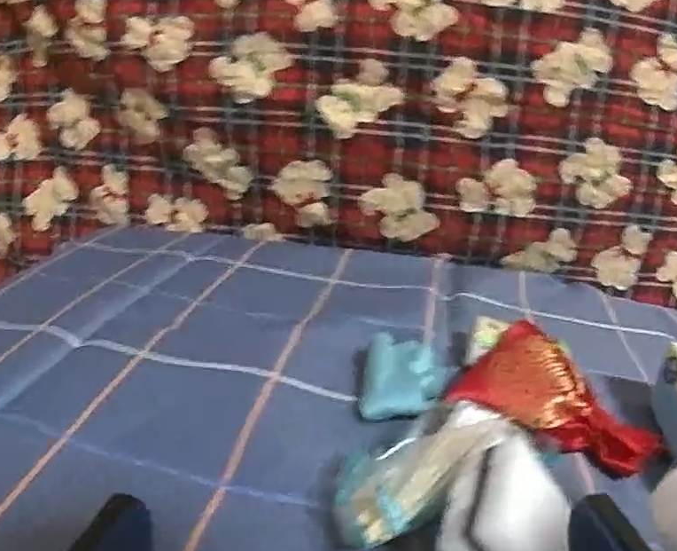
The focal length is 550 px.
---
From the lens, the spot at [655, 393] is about 31.2 centimeters away.
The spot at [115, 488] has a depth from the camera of 21.4 centimeters.
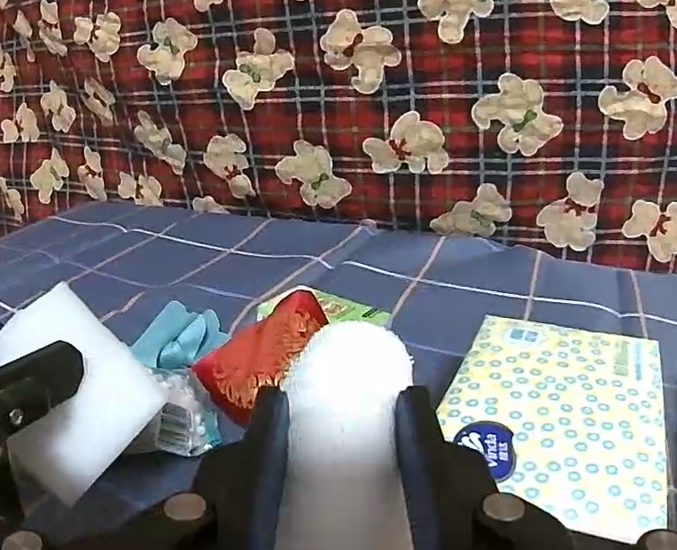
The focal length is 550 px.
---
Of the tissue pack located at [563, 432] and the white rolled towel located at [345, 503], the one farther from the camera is the tissue pack.
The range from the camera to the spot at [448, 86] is 43.3 centimeters.
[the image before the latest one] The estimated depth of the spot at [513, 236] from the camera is 52.6 centimeters.
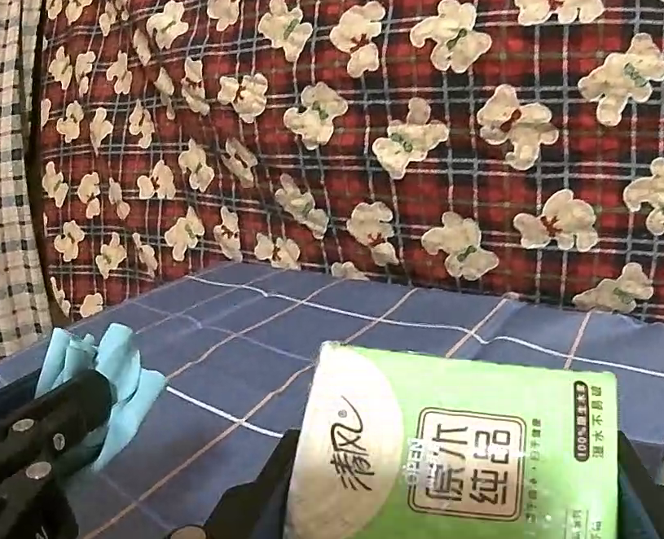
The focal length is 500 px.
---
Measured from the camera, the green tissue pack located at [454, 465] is 8.8 centimeters away.
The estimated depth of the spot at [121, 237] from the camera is 80.0 centimeters.
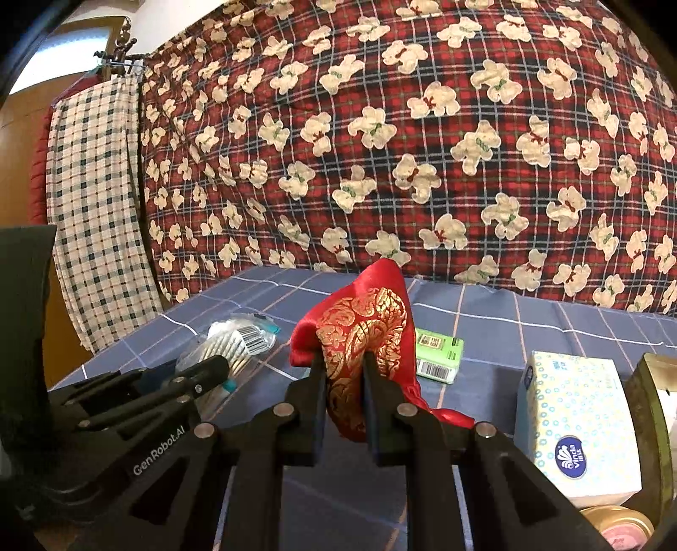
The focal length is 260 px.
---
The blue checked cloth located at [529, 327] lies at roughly 27.4 centimeters from the camera.
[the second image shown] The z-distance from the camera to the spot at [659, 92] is 37.2 centimeters.
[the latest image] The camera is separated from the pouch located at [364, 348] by 11.3 centimeters.
